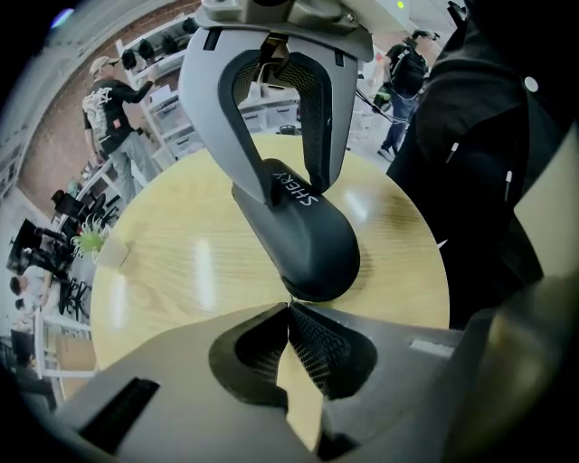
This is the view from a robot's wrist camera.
Of pixel (364, 306) and pixel (209, 186), the lower depth value goes to pixel (364, 306).
From the look of it, pixel (270, 227) is 4.0 inches from the camera.
The camera is separated from pixel (362, 118) by 59.8 inches.
Of the pair pixel (321, 299) and pixel (228, 288), the one farther out is pixel (228, 288).
